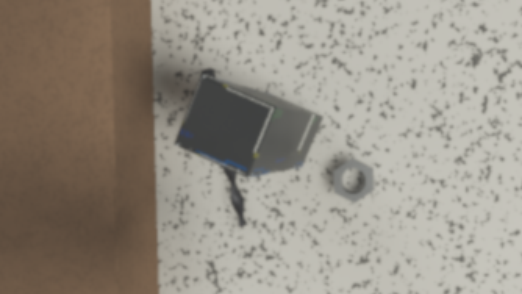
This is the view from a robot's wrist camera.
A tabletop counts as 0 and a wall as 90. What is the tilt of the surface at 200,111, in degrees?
0
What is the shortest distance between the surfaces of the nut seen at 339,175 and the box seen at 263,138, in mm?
11
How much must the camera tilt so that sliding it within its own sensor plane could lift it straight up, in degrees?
76
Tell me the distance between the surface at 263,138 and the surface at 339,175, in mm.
70
